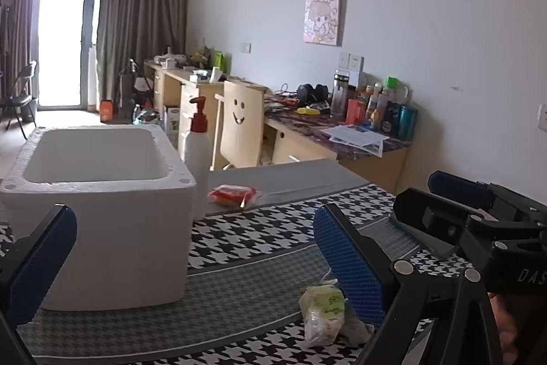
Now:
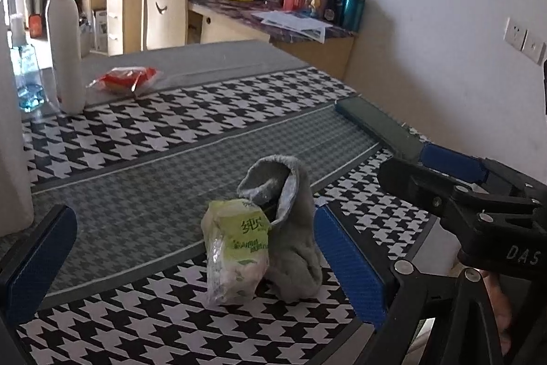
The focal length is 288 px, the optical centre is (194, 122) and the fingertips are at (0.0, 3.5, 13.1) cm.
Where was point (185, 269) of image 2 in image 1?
[290, 328]
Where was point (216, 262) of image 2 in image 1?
[314, 320]
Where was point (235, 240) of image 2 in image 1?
[325, 308]
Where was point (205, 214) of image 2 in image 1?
[302, 295]
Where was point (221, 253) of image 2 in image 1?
[317, 315]
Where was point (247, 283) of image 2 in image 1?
[333, 330]
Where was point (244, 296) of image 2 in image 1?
[330, 338]
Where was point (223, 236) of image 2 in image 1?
[318, 305]
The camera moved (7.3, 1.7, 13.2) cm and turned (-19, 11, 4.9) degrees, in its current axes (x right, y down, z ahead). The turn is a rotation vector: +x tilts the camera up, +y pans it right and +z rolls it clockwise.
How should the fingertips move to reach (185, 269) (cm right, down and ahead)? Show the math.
In image 1: (290, 328)
Lens distortion: too large to triangulate
Estimated depth ≈ 19.3 cm
Right of the camera ≈ -0.6 cm
Down from the camera ≈ 10.8 cm
Offset = (right, down, depth) - fingertips = (-0.6, 10.8, 19.3) - (0.0, 3.5, 13.1) = (-0.6, 7.3, 6.2) cm
Between the fingers? no
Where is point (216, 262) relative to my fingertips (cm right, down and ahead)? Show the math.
In image 1: (314, 320)
Lens distortion: too large to triangulate
Estimated depth ≈ 17.0 cm
Right of the camera ≈ 1.4 cm
Down from the camera ≈ 9.0 cm
Offset = (right, down, depth) - fingertips = (1.4, 9.0, 17.0) - (0.0, 3.5, 13.1) = (1.4, 5.5, 3.9) cm
Between the fingers? no
